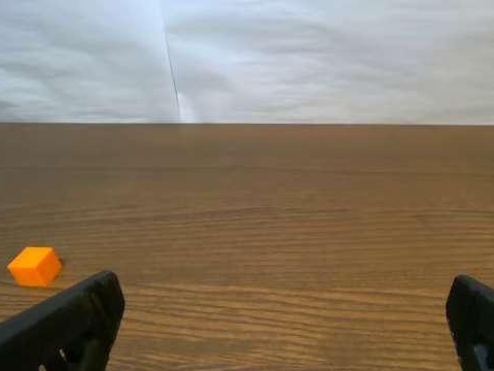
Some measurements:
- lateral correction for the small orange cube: left
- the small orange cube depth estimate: 306 millimeters
